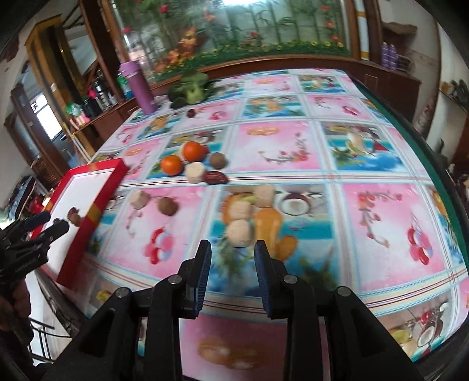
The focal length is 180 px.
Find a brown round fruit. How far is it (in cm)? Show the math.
Pixel: (218, 160)
Edge pixels: (209, 161), (227, 161)
Apparent size = 227 - 209 = 18 px
Actual size ≈ 2.4 cm
Depth = focal length · actual size / apparent size = 180 · 2.4 / 18 = 24.0 cm
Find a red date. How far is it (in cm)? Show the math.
Pixel: (216, 178)
Edge pixels: (203, 177), (227, 177)
Apparent size = 227 - 203 = 24 px
Actual size ≈ 3.1 cm
Depth = focal length · actual size / apparent size = 180 · 3.1 / 24 = 23.2 cm
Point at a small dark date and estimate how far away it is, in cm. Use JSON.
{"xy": [191, 112], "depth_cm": 39.1}
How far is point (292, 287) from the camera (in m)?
0.070
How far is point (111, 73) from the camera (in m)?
1.051
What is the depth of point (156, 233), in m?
0.199
